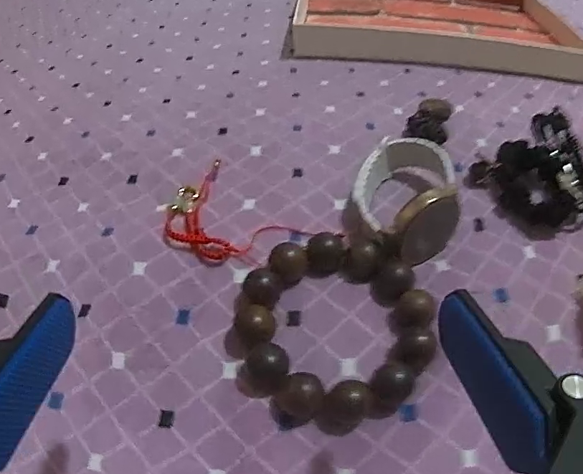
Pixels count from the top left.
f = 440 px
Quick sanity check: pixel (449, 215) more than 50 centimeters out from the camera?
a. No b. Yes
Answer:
a
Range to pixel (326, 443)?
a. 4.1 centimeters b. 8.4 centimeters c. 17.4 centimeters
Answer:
c
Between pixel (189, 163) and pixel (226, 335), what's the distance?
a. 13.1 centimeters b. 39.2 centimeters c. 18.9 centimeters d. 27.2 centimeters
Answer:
a
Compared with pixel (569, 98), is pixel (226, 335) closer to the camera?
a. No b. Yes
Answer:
b
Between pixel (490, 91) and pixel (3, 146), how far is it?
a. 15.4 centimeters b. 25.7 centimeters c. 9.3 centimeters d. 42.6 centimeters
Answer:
d
